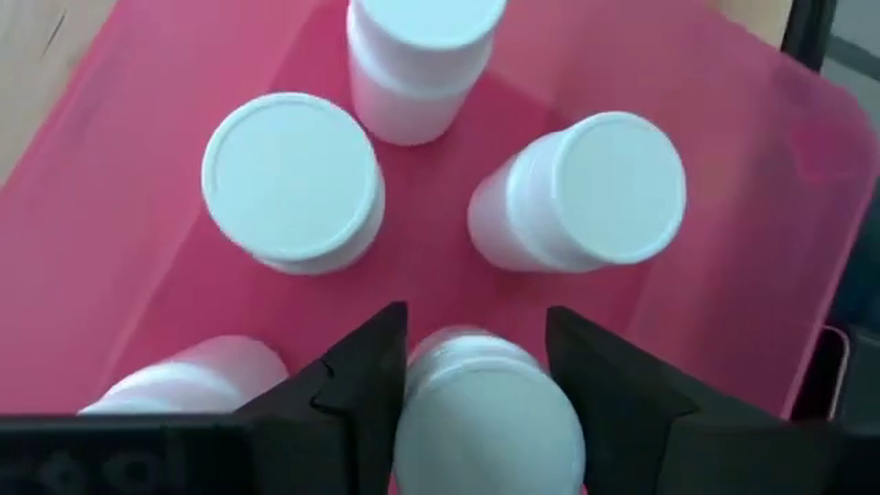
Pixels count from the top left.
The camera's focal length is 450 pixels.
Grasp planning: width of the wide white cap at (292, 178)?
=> approx. 3.7 cm
